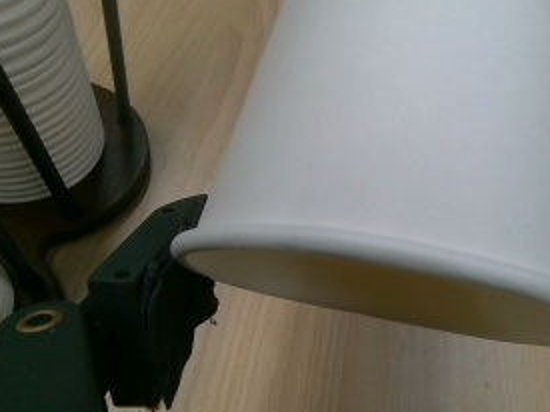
Q1. Please report the distance between the lens and the point at (45,317). I need it in mm.
A1. 66

Q2. What's the depth of the cup @ (417,137) in this frame (mm)?
A2. 53

Q3. I need to know: is the point at (155,35) nearer the camera than the point at (147,317) is? True or false?
A3. False.

